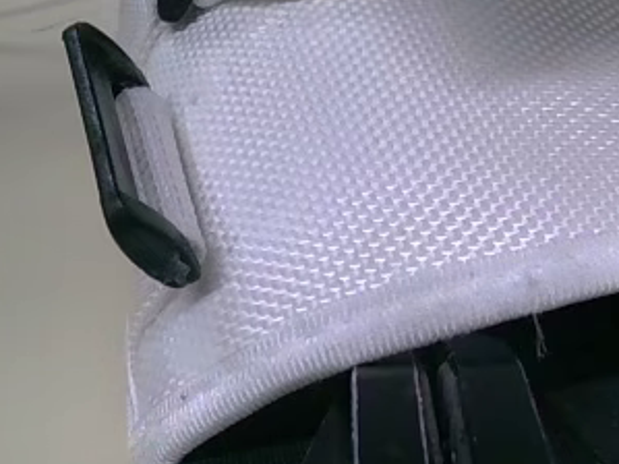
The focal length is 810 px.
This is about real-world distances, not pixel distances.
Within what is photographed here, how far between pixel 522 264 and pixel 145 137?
0.05 m

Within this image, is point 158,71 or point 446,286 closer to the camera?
point 446,286

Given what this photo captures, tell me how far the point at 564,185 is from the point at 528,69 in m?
0.02

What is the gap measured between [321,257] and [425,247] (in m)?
0.01

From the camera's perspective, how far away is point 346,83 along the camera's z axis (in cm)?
10.3

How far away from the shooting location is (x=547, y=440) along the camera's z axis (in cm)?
6.8

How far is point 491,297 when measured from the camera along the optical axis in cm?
8.2

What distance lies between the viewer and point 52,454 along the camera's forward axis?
0.11m

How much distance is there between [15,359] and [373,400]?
0.231 ft

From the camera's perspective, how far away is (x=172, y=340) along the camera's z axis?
0.10 m

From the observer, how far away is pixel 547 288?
8.2 centimetres

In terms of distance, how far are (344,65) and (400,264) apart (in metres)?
0.03

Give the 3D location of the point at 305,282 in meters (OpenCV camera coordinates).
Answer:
(0.000, 0.006, 0.089)

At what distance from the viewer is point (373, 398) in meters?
0.07

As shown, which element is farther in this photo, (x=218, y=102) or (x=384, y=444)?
(x=218, y=102)

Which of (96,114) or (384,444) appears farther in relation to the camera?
(96,114)

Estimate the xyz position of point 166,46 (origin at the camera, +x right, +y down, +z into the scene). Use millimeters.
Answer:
(-20, -25, 116)

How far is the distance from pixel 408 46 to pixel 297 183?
0.91 inches

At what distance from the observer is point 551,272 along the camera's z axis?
8.3 cm

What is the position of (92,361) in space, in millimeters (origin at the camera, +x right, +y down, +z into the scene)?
(-33, 20, 124)

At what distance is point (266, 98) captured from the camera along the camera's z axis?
0.350 feet
